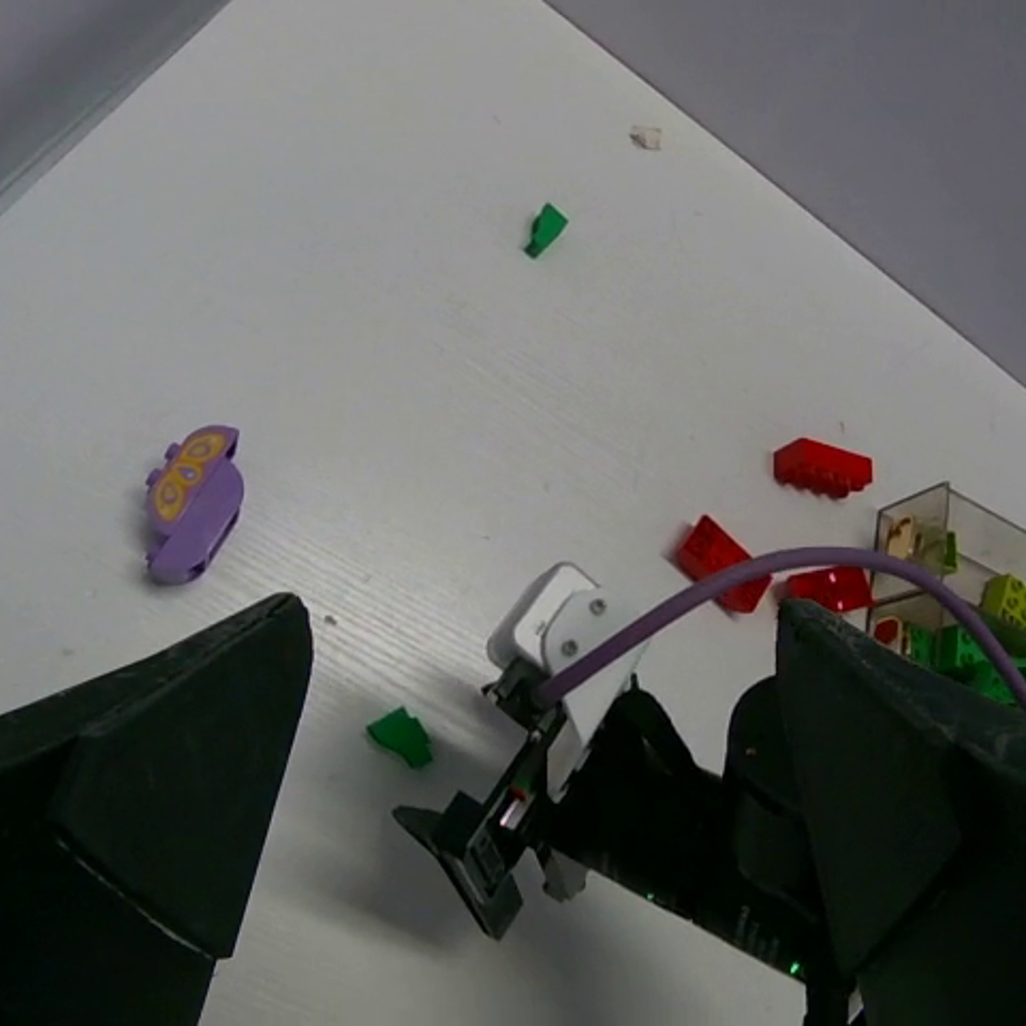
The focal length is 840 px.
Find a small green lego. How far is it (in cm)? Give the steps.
Pixel: (398, 732)
Edges: (382, 717), (428, 762)
Size in pixels = sqrt((428 - 382)^2 + (762 - 717)^2) = 64 px
Physical size: about 3.3 cm
Depth = focal length * physical size / size in pixels = 840 * 3.3 / 64 = 43.3 cm
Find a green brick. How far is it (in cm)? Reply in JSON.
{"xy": [1009, 599], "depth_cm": 63.5}
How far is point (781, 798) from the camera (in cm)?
25.2
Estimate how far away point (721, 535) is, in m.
0.541
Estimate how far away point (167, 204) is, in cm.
46.9
